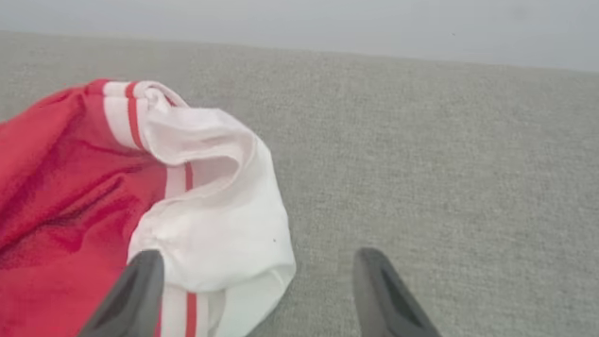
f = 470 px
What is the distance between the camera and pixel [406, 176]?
245 millimetres
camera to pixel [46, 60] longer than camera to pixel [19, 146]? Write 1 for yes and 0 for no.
1
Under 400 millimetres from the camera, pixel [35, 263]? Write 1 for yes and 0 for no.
1
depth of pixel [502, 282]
208 millimetres
